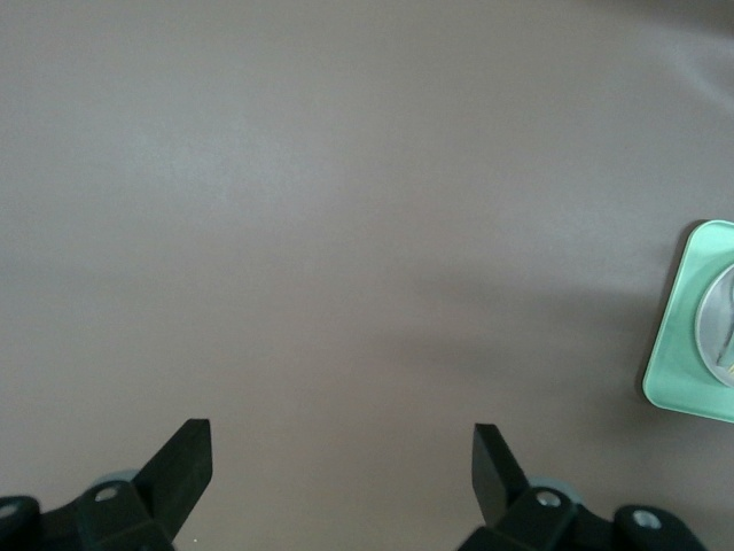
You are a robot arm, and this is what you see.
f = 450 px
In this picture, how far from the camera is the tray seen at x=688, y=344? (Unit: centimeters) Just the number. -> 61
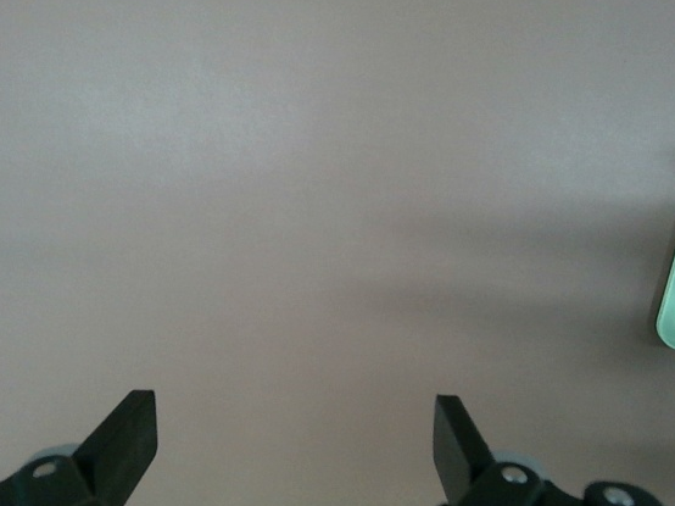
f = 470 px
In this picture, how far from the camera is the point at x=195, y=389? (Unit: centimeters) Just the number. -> 61
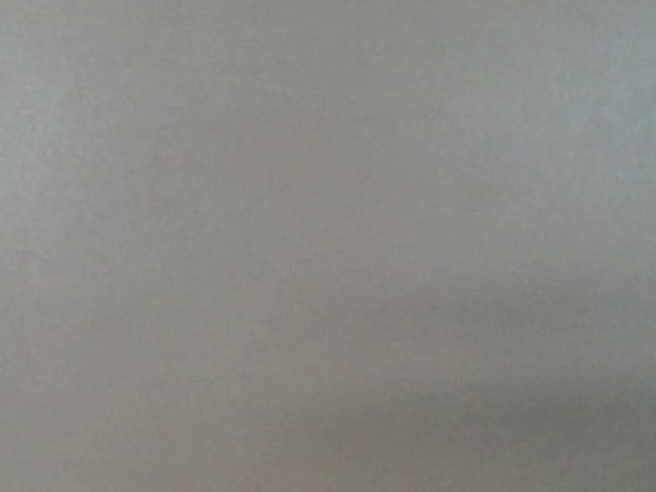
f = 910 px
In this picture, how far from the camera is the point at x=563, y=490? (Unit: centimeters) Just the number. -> 67
